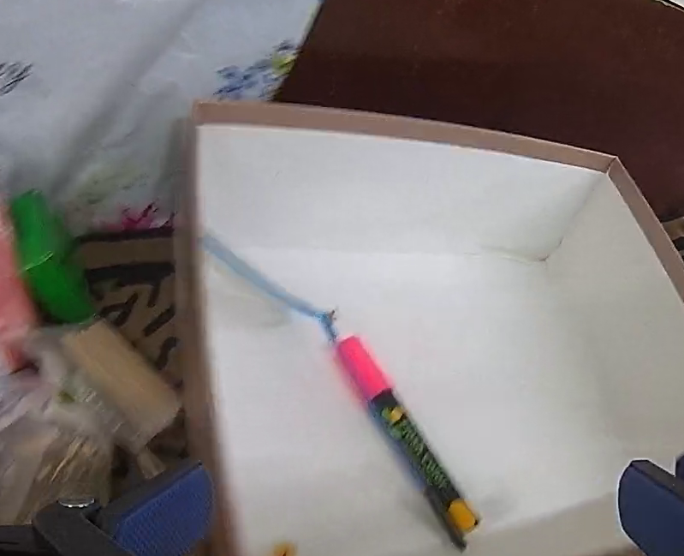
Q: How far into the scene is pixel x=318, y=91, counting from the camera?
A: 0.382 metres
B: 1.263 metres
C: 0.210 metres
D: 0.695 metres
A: A
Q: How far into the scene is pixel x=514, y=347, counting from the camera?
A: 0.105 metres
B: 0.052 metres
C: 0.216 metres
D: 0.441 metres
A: D
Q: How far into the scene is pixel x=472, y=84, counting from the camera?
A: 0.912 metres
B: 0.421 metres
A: B
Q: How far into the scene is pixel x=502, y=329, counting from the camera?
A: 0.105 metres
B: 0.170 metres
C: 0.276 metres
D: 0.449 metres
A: D
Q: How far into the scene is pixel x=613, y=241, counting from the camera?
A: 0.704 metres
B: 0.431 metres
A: B
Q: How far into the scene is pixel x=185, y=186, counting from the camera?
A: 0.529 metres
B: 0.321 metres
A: B
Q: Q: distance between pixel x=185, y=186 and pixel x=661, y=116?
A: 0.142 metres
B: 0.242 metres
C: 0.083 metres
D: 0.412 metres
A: D
